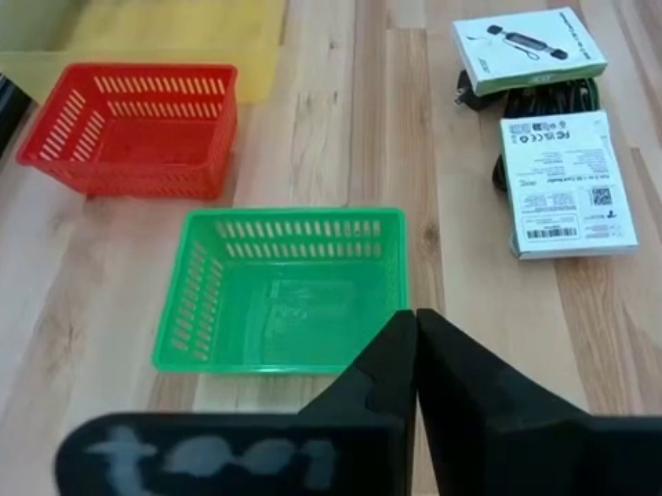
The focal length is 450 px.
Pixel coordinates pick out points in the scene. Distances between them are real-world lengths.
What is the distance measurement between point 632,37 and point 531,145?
0.815 ft

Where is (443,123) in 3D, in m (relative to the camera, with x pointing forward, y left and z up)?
(0.415, -0.107, 0.118)

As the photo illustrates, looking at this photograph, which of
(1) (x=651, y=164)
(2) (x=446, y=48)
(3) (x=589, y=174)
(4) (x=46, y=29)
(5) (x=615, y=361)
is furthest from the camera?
(4) (x=46, y=29)

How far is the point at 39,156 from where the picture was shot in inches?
14.37

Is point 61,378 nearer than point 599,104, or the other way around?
point 61,378

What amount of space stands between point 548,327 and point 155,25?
1.702 feet

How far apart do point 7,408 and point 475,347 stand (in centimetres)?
36.1

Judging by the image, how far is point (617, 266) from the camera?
0.327 meters

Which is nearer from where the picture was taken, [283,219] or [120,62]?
[283,219]

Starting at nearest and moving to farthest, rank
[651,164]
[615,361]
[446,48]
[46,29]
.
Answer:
[615,361] → [651,164] → [446,48] → [46,29]

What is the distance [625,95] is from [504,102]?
124 mm

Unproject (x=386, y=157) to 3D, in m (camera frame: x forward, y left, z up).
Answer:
(0.402, -0.051, 0.082)

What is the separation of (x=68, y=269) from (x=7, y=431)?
0.121m

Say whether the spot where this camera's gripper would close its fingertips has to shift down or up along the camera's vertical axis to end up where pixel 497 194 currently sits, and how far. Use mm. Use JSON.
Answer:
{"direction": "up", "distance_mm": 66}

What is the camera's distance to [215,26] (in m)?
0.517

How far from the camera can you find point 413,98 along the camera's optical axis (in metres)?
0.435

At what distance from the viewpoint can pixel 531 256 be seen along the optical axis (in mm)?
314

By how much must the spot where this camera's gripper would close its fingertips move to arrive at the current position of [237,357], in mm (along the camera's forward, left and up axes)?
(217, 87, -58)

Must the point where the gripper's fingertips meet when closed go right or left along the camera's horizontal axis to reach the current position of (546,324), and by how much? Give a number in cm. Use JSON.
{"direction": "right", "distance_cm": 13.7}

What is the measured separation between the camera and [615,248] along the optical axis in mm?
300

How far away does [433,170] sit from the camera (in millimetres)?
390

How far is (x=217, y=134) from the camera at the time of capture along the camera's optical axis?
37.0 cm

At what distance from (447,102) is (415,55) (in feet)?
0.247

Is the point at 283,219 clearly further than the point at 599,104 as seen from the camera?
No

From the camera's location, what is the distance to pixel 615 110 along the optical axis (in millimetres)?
403

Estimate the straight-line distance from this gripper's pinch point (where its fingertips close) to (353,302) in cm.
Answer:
22.8

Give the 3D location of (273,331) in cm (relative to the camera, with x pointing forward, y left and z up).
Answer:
(33.1, 4.1, -6.1)
